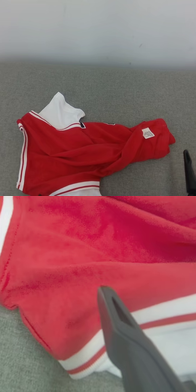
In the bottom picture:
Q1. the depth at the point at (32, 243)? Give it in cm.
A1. Approximately 15.6 centimeters

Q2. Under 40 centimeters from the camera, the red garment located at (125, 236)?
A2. Yes

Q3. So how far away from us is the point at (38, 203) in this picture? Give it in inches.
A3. Approximately 6.8 inches

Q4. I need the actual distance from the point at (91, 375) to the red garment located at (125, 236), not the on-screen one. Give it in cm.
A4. Approximately 10.4 centimeters

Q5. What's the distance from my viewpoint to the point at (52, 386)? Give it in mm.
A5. Approximately 127 millimeters

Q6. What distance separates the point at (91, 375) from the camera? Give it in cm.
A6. Approximately 13.7 centimeters

